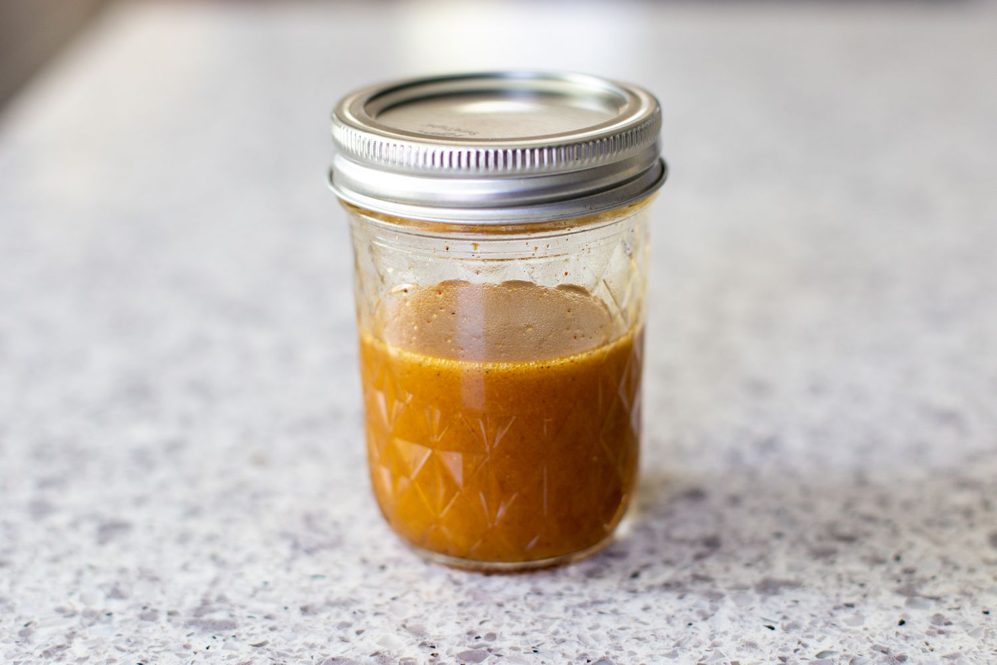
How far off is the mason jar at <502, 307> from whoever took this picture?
35.8cm.
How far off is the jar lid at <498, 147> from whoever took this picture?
33.7cm.
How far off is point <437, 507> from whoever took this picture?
38.1cm.
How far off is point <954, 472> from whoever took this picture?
42.2cm.
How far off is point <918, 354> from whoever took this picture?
49.2cm.
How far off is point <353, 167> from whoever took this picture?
35.6cm.
